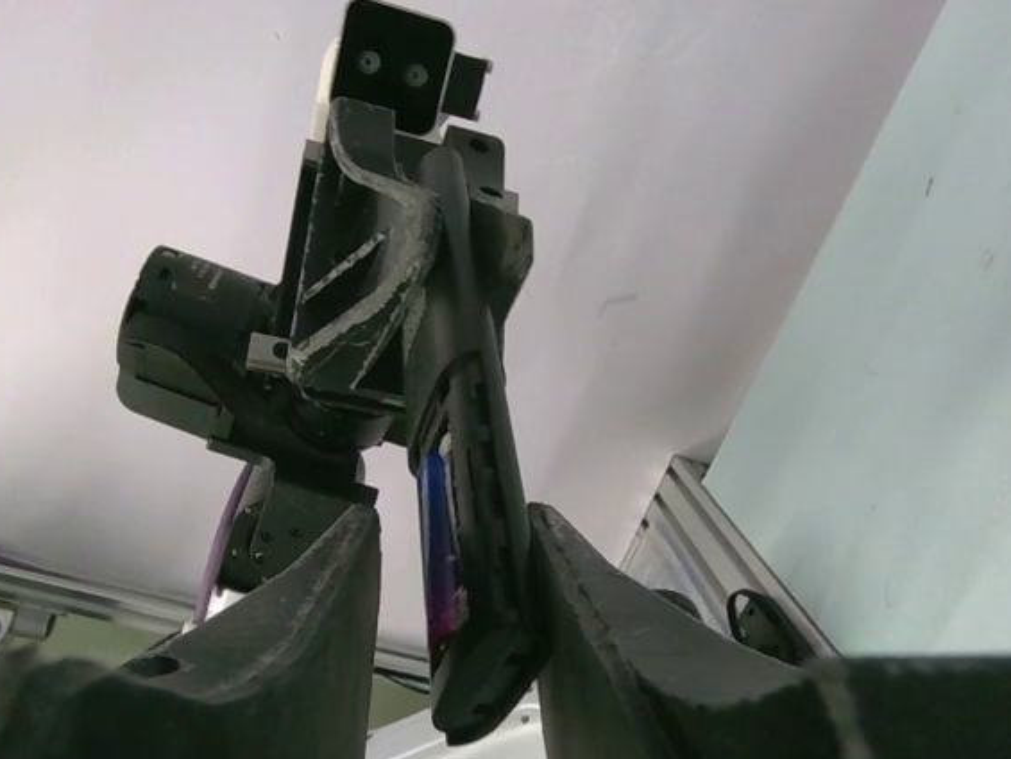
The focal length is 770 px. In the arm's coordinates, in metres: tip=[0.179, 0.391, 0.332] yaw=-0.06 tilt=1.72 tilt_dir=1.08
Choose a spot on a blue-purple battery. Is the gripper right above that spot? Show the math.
Blue-purple battery: pixel (437, 539)
Going straight down, the gripper lands at: (452, 521)
Error right in the picture ≈ 0.002 m
Error up in the picture ≈ -0.011 m
Picture right, in the arm's axes = (cos(yaw), sin(yaw)) = (cos(-0.06), sin(-0.06)) = (0.998, -0.060)
Picture up, in the arm's axes = (-sin(yaw), cos(yaw)) = (0.060, 0.998)
Move = error right * picture right + error up * picture up = 0.002 * (0.998, -0.060) + (-0.011) * (0.060, 0.998) = (0.001, -0.011) m
Goal = tip + move = (0.179, 0.391) + (0.001, -0.011) = (0.180, 0.380) m
Distance to move = sqrt(0.001^2 + (-0.011)^2) = 0.011 m
Lined up (within 0.02 m)? 0.011 < 0.02, so yes
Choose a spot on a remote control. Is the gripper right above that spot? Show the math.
Remote control: pixel (492, 520)
Going straight down, the gripper lands at: (452, 521)
Error right in the picture ≈ 0.015 m
Error up in the picture ≈ -0.022 m
Picture right, in the arm's axes = (cos(yaw), sin(yaw)) = (cos(-0.06), sin(-0.06)) = (0.998, -0.060)
Picture up, in the arm's axes = (-sin(yaw), cos(yaw)) = (0.060, 0.998)
Move = error right * picture right + error up * picture up = 0.015 * (0.998, -0.060) + (-0.022) * (0.060, 0.998) = (0.014, -0.023) m
Goal = tip + move = (0.179, 0.391) + (0.014, -0.023) = (0.193, 0.368) m
Distance to move = sqrt(0.014^2 + (-0.023)^2) = 0.027 m
Lined up (within 0.02 m)? 0.027 >= 0.02, so no
